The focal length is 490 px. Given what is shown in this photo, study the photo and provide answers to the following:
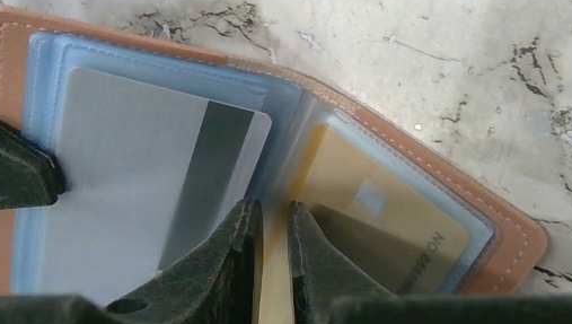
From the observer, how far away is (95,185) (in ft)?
0.470

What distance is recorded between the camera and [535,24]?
10.6cm

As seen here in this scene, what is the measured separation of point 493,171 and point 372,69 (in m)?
0.041

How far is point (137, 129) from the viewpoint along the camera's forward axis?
0.442 feet

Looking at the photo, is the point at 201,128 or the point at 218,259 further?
the point at 201,128

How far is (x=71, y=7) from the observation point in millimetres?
230

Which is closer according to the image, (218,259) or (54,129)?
(218,259)

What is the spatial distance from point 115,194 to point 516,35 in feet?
0.377

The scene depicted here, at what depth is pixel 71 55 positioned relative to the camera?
0.124 m

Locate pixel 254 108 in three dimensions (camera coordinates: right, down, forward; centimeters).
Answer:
(-0.9, -1.5, 13.8)

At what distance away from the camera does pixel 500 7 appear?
11.0cm

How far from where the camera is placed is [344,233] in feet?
0.468

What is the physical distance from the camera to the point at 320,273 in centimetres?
9.0

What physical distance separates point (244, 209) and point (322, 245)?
37 mm

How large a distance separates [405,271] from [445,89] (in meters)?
0.049

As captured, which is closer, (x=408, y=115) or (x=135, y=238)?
(x=408, y=115)

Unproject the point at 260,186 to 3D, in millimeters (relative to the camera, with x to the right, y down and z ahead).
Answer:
(-8, 8, 154)

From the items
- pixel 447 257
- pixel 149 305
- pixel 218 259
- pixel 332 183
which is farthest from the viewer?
pixel 332 183

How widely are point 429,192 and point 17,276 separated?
0.131 meters

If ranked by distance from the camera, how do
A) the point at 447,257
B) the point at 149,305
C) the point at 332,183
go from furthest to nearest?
the point at 332,183 → the point at 447,257 → the point at 149,305

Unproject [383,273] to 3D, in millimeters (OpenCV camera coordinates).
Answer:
(27, 31, 136)

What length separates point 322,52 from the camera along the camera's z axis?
0.144 m

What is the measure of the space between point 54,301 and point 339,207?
0.112 metres
